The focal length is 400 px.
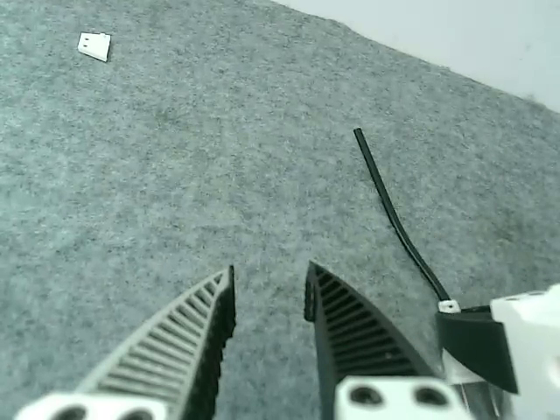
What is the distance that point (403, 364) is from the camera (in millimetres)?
90

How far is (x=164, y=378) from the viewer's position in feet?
0.272

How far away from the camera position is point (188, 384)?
0.268 feet

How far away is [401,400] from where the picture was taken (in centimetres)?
7.9

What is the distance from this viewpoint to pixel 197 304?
10.7 centimetres

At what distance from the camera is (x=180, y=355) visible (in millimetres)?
90

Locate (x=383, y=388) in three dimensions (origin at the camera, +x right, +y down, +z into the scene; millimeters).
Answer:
(23, 37, 82)

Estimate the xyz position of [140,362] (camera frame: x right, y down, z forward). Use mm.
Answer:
(-29, 34, 87)

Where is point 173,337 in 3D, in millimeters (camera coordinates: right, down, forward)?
(-23, 31, 94)

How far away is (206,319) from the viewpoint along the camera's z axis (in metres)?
0.101

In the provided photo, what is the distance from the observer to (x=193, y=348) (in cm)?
9.2

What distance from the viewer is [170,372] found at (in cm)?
8.5
